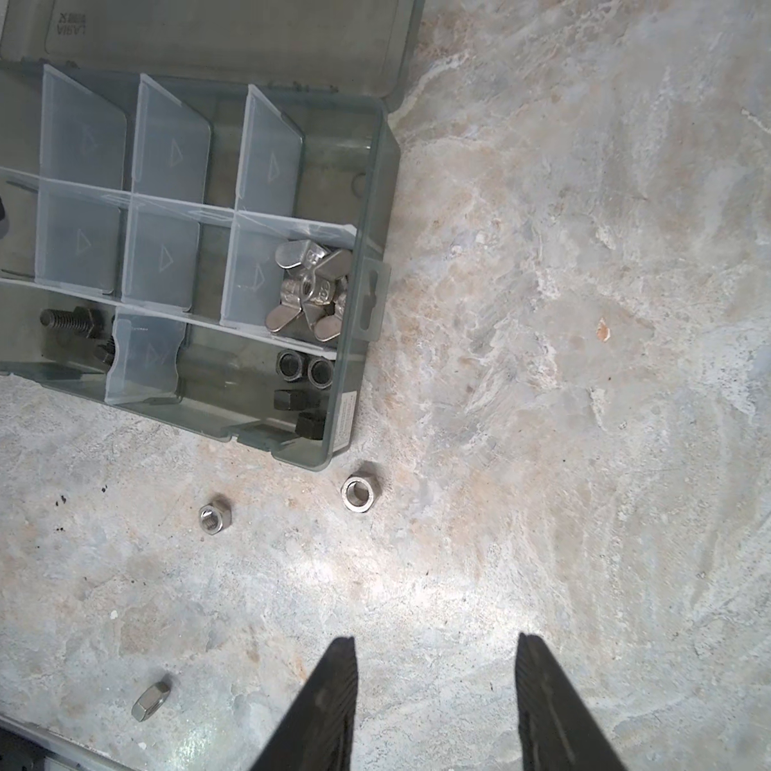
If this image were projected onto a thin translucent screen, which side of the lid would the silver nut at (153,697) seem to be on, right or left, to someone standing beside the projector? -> Left
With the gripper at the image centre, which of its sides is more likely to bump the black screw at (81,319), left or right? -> Left
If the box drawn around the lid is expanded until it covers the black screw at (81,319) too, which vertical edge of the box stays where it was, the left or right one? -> Right
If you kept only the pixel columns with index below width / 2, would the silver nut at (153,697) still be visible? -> Yes
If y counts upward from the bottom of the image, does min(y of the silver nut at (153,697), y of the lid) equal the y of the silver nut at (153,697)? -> Yes
